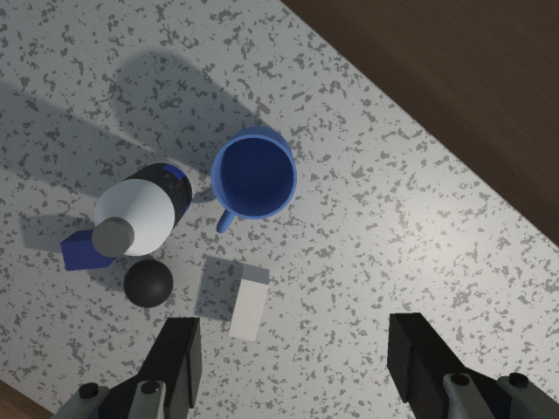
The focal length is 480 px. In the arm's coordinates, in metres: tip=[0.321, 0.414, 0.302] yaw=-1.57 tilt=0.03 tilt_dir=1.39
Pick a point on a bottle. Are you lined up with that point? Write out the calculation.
Bottle: at (141, 209)
Going straight down, the gripper lands at: (281, 164)
Gap right in the picture: about -0.121 m
Gap up in the picture: about -0.014 m
Picture right, in the arm's axes = (cos(yaw), sin(yaw)) = (cos(-1.57), sin(-1.57)) = (0.001, -1.000)
Picture up, in the arm's axes = (-sin(yaw), cos(yaw)) = (1.000, 0.001)
Move = gap right * picture right + gap up * picture up = -0.121 * (0.001, -1.000) + (-0.014) * (1.000, 0.001) = (-0.014, 0.121) m
Goal = tip + move = (0.321, 0.414) + (-0.014, 0.121) = (0.307, 0.535) m
Distance to move = sqrt((-0.014)^2 + 0.121^2) = 0.122 m
Lined up (within 0.02 m)? 0.122 >= 0.02, so no
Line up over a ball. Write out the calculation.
Ball: at (148, 283)
Going straight down, the gripper lands at: (281, 164)
Gap right in the picture: about -0.150 m
Gap up in the picture: about -0.123 m
Picture right, in the arm's axes = (cos(yaw), sin(yaw)) = (cos(-1.57), sin(-1.57)) = (0.001, -1.000)
Picture up, in the arm's axes = (-sin(yaw), cos(yaw)) = (1.000, 0.001)
Move = gap right * picture right + gap up * picture up = -0.150 * (0.001, -1.000) + (-0.123) * (1.000, 0.001) = (-0.123, 0.150) m
Goal = tip + move = (0.321, 0.414) + (-0.123, 0.150) = (0.198, 0.564) m
Distance to move = sqrt((-0.123)^2 + 0.150^2) = 0.194 m
Lined up to begin with (within 0.02 m)? 0.194 >= 0.02, so no
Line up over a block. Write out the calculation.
Block: at (249, 303)
Going straight down, the gripper lands at: (281, 164)
Gap right in the picture: about -0.038 m
Gap up in the picture: about -0.152 m
Picture right, in the arm's axes = (cos(yaw), sin(yaw)) = (cos(-1.57), sin(-1.57)) = (0.001, -1.000)
Picture up, in the arm's axes = (-sin(yaw), cos(yaw)) = (1.000, 0.001)
Move = gap right * picture right + gap up * picture up = -0.038 * (0.001, -1.000) + (-0.152) * (1.000, 0.001) = (-0.152, 0.038) m
Goal = tip + move = (0.321, 0.414) + (-0.152, 0.038) = (0.169, 0.452) m
Distance to move = sqrt((-0.152)^2 + 0.038^2) = 0.157 m
Lined up to begin with (within 0.02 m)? 0.157 >= 0.02, so no
